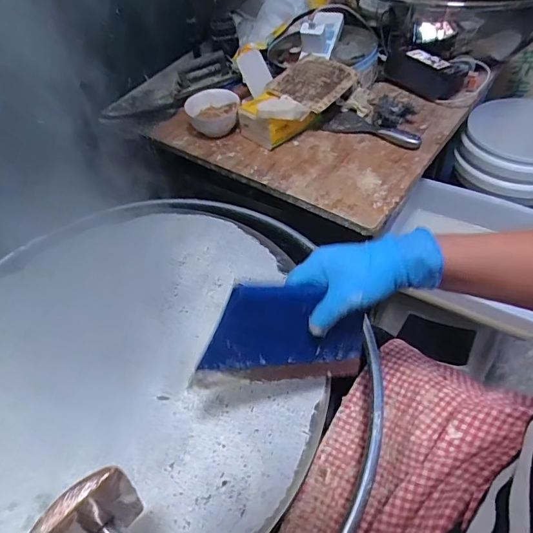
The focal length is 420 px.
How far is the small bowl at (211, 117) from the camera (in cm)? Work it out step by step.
Opposite edges: (183, 108), (238, 108)
Real span ≈ 12.0 cm
Span in pixels = 238 - 183 = 55 px
Depth = focal length × real span / span in pixels = 420 × 12.0 / 55 = 91.6 cm
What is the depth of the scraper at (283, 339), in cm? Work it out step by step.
Opposite edges: (204, 351), (362, 351)
Real span ≈ 16.2 cm
Span in pixels = 362 - 204 = 158 px
Depth = focal length × real span / span in pixels = 420 × 16.2 / 158 = 43.1 cm
